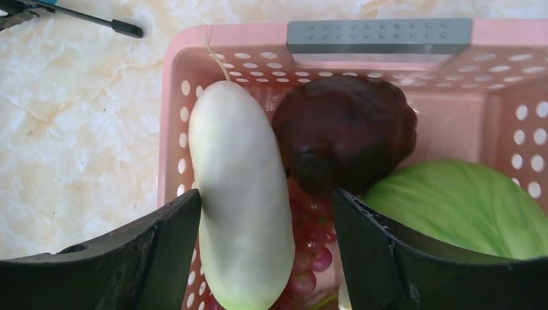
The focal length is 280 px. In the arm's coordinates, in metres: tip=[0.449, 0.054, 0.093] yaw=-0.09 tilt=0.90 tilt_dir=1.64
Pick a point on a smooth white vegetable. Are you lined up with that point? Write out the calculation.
Smooth white vegetable: at (242, 194)
Where the gripper would land if it went straight down: (266, 195)
Offset right in the image ≈ -0.010 m
Offset up in the image ≈ 0.002 m
Image right, in the arm's axes = (cos(yaw), sin(yaw)) = (cos(-0.09), sin(-0.09)) = (0.996, -0.090)
Image up, in the arm's axes = (-sin(yaw), cos(yaw)) = (0.090, 0.996)
Move = offset right × image right + offset up × image up = -0.010 × (0.996, -0.090) + 0.002 × (0.090, 0.996) = (-0.010, 0.003) m
New position = tip + move = (0.449, 0.054) + (-0.010, 0.003) = (0.439, 0.057) m
Distance to move = √((-0.010)² + 0.003²) = 0.010 m
Lined up (within 0.02 m)? 0.010 < 0.02, so yes
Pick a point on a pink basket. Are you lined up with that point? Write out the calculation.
Pink basket: at (174, 84)
Where the gripper would land if it went straight down: (266, 195)
Offset right in the image ≈ -0.048 m
Offset up in the image ≈ 0.059 m
Image right, in the arm's axes = (cos(yaw), sin(yaw)) = (cos(-0.09), sin(-0.09)) = (0.996, -0.090)
Image up, in the arm's axes = (-sin(yaw), cos(yaw)) = (0.090, 0.996)
Move = offset right × image right + offset up × image up = -0.048 × (0.996, -0.090) + 0.059 × (0.090, 0.996) = (-0.042, 0.063) m
New position = tip + move = (0.449, 0.054) + (-0.042, 0.063) = (0.407, 0.117) m
Distance to move = √((-0.042)² + 0.063²) = 0.076 m
Lined up (within 0.02 m)? 0.076 ≥ 0.02, so no
